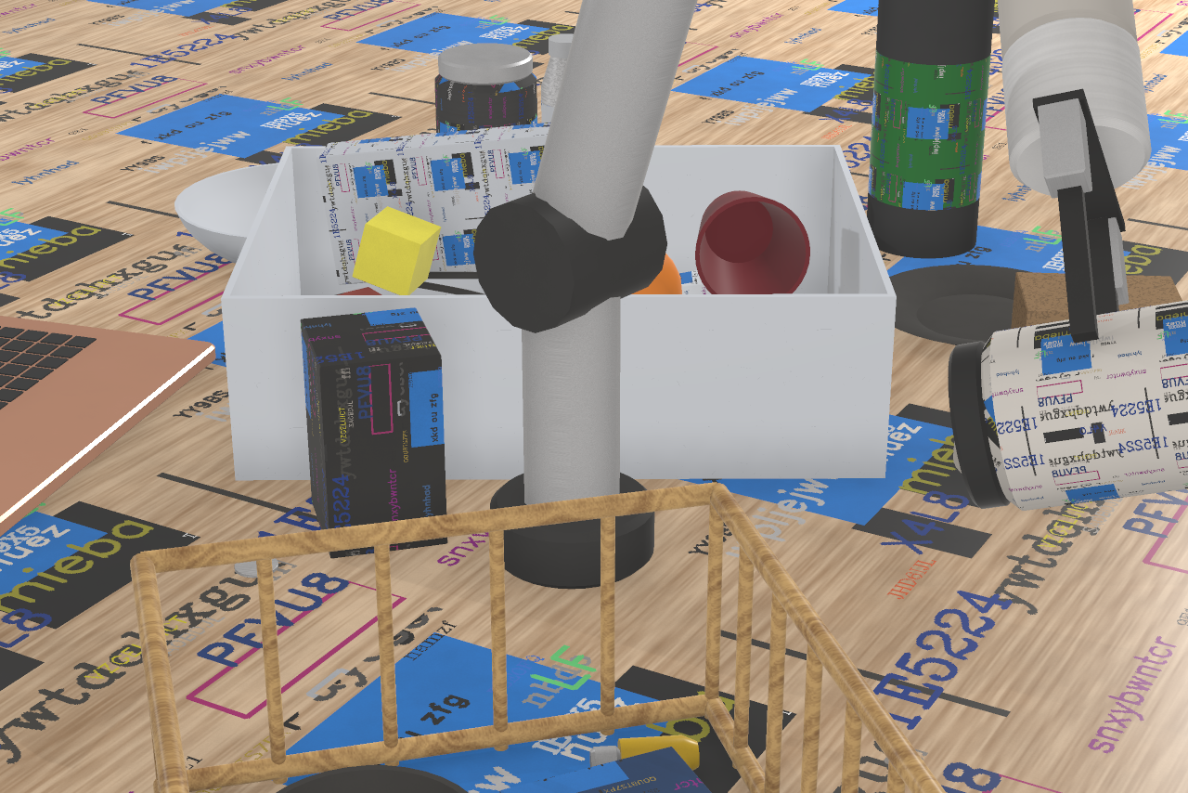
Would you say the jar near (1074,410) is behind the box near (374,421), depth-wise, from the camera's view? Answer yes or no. No.
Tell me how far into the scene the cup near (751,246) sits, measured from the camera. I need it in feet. 4.8
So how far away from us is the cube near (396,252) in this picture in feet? 4.6
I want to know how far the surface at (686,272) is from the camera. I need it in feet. 4.9
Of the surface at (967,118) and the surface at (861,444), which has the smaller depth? surface at (861,444)
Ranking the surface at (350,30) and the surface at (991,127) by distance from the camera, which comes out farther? surface at (350,30)
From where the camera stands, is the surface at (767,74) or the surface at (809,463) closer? surface at (809,463)
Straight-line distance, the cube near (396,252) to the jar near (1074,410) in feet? 2.0
